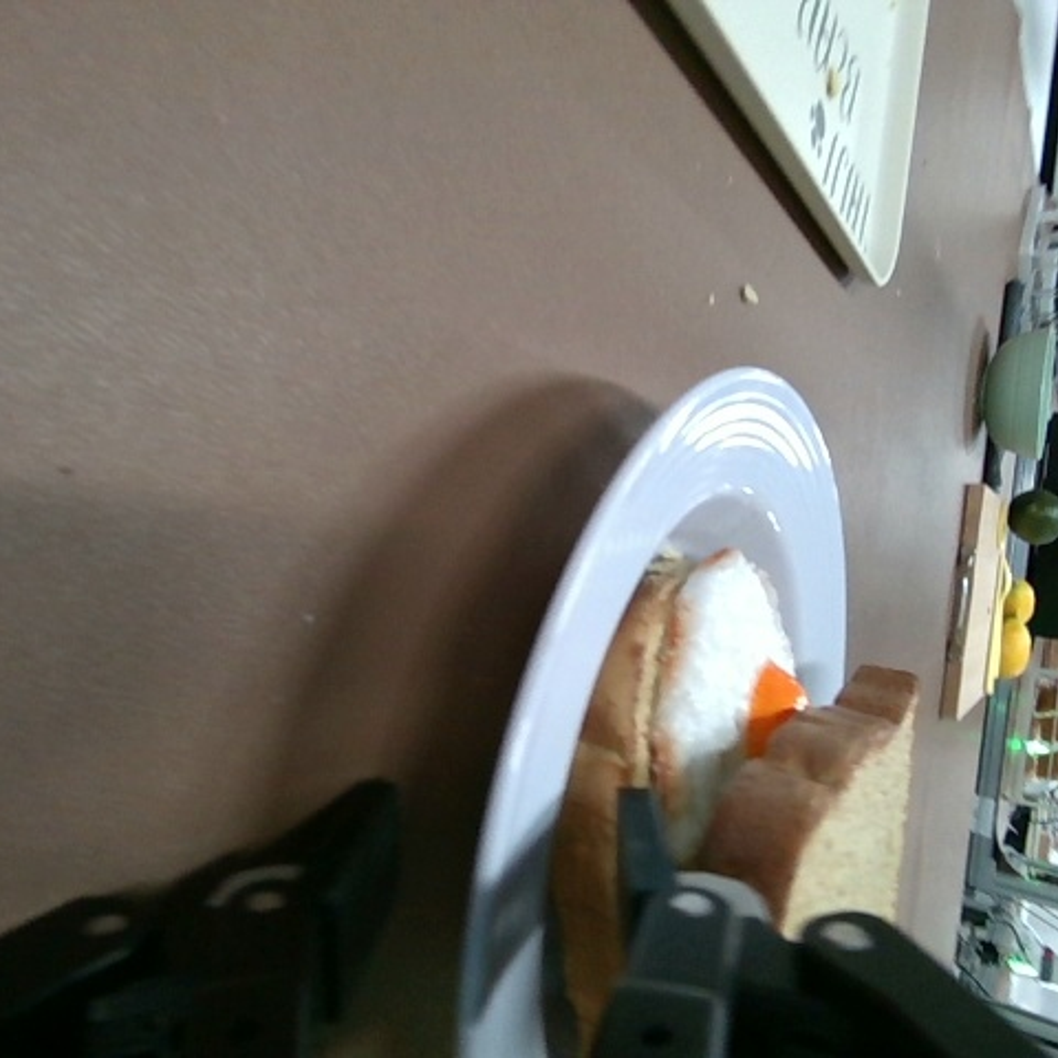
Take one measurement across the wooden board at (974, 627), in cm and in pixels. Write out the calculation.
True size ≈ 24.3 cm
Edges: (964, 715), (992, 489)
Size in the image = sqrt((992 - 964)^2 + (715 - 489)^2) = 228 px
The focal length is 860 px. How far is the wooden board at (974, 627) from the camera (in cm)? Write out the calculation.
Depth = focal length * true size / size in the image = 860 * 24.3 / 228 = 91.7 cm
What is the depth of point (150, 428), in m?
0.113
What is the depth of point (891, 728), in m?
0.213
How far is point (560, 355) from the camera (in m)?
0.196
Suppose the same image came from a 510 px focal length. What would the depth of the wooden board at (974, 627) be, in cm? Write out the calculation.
Depth = focal length * true size / size in the image = 510 * 24.3 / 228 = 54.4 cm
